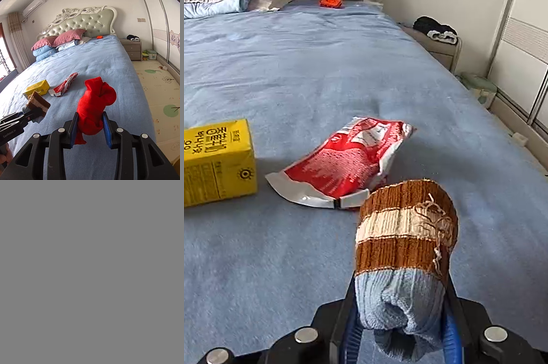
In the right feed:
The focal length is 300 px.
If I'm looking through this camera, how far away is the crumpled red wrapper at (345, 167)?

23.0 cm or so.

If I'm looking through this camera, how far away is the bed at (214, 75)?

41.2 cm or so.

If I'm looking through this camera, how far away is the rolled striped sock at (404, 250)?

9.6 cm or so.

If I'm looking through this camera, how far away is point (255, 193)?

21.0 cm or so.

If I'm looking through this camera, how far away is point (546, 137)?

143.1 cm or so.

If I'm looking through this camera, how far away is point (281, 106)?

33.3 cm or so.

Estimate the distance between the camera and point (333, 106).

It's about 34.8 cm away.

